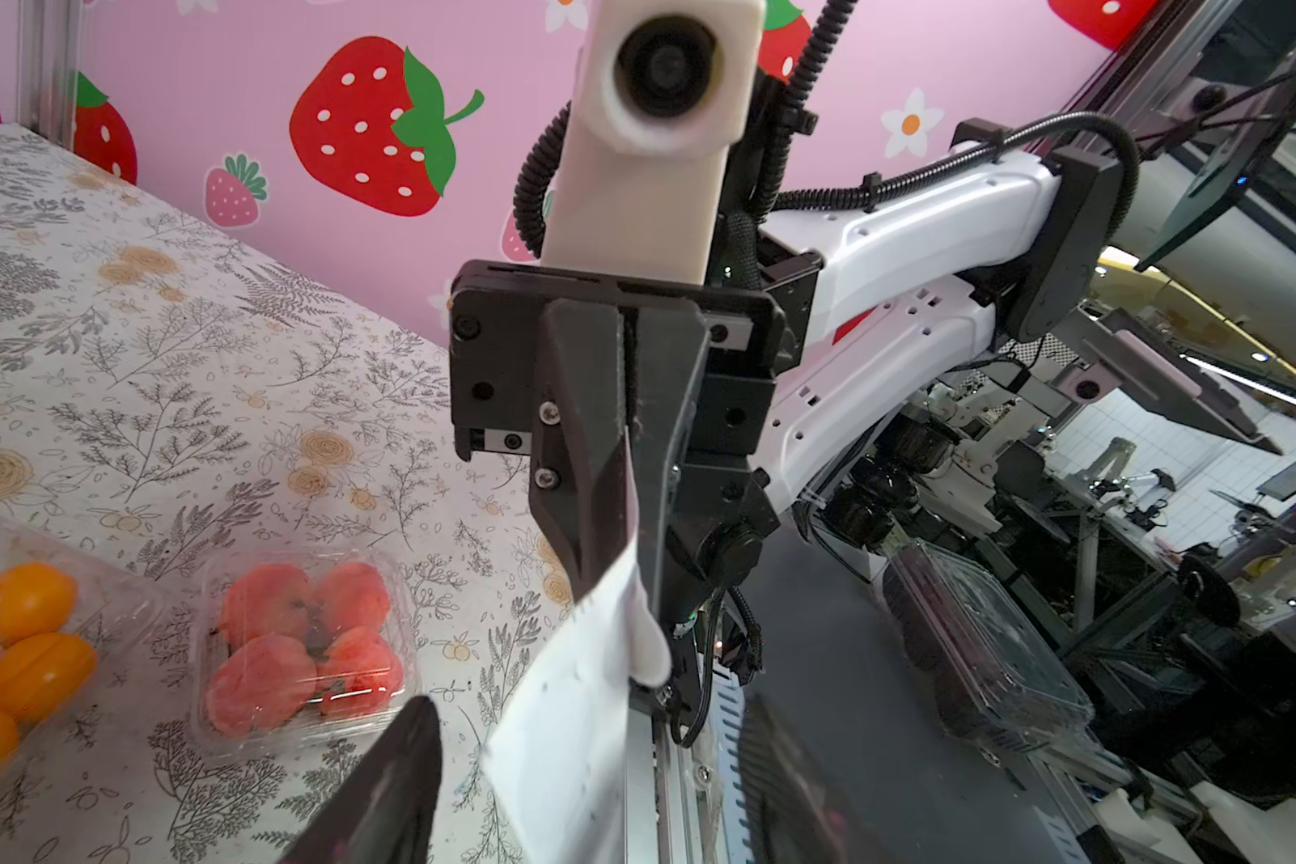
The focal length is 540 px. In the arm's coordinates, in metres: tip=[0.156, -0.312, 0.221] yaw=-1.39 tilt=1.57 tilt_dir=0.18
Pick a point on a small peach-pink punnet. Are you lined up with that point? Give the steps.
Small peach-pink punnet: at (305, 649)
Going straight down, the gripper lands at: (598, 712)
Gap right in the picture ≈ -0.074 m
Gap up in the picture ≈ 0.122 m
Picture right, in the arm's axes = (cos(yaw), sin(yaw)) = (cos(-1.39), sin(-1.39)) = (0.180, -0.984)
Picture up, in the arm's axes = (-sin(yaw), cos(yaw)) = (0.984, 0.180)
Move = gap right × picture right + gap up × picture up = -0.074 × (0.180, -0.984) + 0.122 × (0.984, 0.180) = (0.107, 0.095) m
Target = tip + move = (0.156, -0.312) + (0.107, 0.095) = (0.263, -0.217) m
Length of the move = √(0.107² + 0.095²) = 0.143 m
Lined up (within 0.02 m)? 0.143 ≥ 0.02, so no
